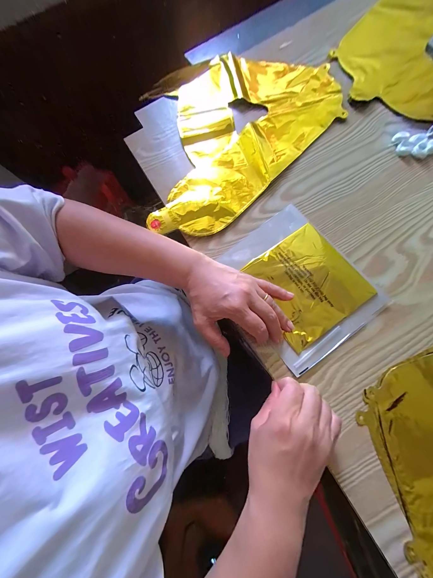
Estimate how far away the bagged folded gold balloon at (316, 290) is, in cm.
29.5
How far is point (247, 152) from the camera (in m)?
0.35
